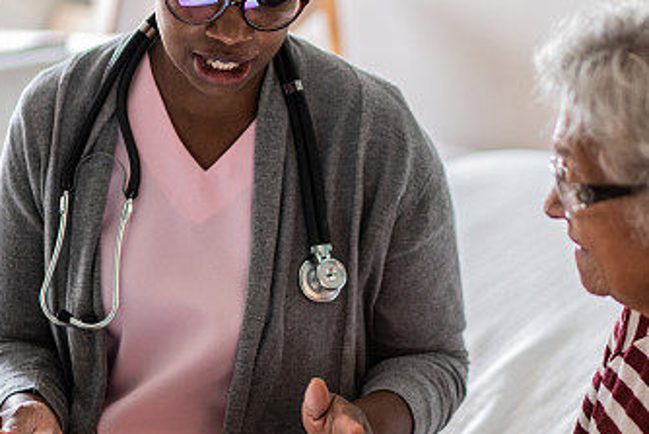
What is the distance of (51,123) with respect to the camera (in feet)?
4.55

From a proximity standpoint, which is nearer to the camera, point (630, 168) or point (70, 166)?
point (630, 168)

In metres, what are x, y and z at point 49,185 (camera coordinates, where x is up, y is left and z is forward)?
(0.03, 0.29, 1.38)

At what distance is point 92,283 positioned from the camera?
137cm

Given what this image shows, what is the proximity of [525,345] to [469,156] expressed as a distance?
125cm

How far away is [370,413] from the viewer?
1.28 m

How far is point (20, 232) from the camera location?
55.7 inches

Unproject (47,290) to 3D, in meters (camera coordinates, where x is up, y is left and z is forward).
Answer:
(-0.08, 0.29, 1.38)

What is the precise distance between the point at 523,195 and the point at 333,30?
1044mm

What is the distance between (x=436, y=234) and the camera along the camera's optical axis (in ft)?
4.48

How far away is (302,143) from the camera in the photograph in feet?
4.40

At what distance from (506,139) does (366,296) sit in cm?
240

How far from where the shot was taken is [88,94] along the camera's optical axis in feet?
4.58

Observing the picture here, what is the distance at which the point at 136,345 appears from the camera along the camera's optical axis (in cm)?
138

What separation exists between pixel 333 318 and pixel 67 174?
0.32 meters

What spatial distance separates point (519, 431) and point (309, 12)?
2116mm

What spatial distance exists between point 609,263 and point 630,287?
0.03 metres

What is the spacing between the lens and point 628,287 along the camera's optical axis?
1.02 meters

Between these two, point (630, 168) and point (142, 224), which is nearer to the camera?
point (630, 168)

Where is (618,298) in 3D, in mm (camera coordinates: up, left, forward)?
(-68, -246, 1049)

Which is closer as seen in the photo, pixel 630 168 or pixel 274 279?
pixel 630 168
